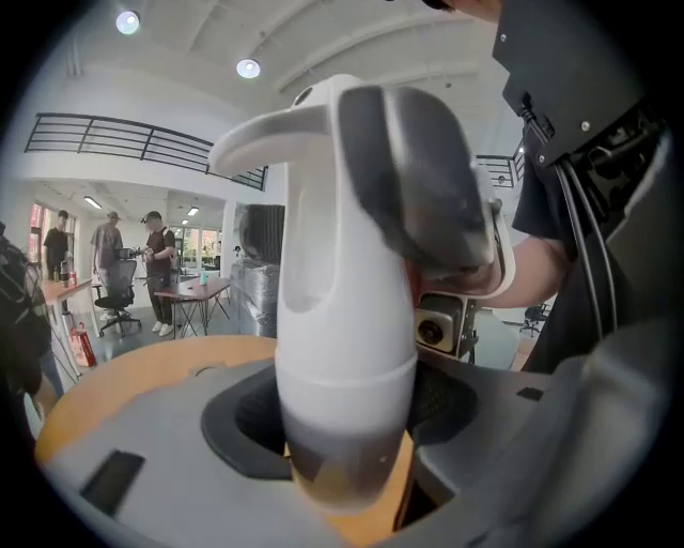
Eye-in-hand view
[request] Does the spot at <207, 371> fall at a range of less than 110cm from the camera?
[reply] yep
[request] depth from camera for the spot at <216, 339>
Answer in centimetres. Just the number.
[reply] 82.0
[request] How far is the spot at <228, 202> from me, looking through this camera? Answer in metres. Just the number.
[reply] 4.439
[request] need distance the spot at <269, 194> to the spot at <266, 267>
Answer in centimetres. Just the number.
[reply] 480.1
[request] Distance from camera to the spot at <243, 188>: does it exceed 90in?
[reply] yep
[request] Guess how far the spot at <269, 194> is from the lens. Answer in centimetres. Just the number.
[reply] 518.8
